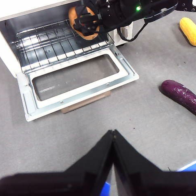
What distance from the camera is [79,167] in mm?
83

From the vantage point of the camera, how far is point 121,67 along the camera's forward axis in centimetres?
49.8

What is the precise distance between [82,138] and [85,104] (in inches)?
3.73

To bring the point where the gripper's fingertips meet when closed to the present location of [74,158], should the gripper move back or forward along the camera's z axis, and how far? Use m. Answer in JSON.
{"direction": "forward", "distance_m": 0.295}

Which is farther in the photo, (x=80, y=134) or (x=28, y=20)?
(x=28, y=20)

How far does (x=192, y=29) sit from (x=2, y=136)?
2.055 feet

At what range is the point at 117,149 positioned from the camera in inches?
3.89

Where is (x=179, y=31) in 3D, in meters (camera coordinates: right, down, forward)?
(0.286, -0.234, 0.633)

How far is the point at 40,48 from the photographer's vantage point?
0.57 meters

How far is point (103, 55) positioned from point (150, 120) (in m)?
0.26

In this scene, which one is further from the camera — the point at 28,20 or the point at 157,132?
the point at 28,20

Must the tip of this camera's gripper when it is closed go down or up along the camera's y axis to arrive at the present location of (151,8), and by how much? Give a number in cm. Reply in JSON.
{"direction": "up", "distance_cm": 19.6}

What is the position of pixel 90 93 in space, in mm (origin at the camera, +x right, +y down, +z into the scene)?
(-18, -11, 456)

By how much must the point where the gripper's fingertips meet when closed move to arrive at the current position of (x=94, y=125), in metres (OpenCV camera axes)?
(-0.020, 0.038, 0.336)

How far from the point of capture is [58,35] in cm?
59.9

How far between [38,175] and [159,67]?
54.0cm

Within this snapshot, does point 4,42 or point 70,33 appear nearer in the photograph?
point 4,42

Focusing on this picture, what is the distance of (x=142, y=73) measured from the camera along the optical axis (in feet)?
1.77

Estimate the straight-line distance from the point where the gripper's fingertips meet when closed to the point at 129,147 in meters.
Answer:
0.03

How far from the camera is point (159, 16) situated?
0.35 metres

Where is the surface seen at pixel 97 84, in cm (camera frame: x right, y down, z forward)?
(0.0, -3.4, 47.1)

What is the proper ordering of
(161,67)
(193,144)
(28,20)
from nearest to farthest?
(193,144)
(161,67)
(28,20)

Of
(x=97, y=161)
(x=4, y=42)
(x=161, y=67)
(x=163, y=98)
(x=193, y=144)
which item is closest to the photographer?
(x=97, y=161)

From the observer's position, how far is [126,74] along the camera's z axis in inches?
18.95

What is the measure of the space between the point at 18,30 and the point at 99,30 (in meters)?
0.30

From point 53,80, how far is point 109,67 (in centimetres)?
16.8

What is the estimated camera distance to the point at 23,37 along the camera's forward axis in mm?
601
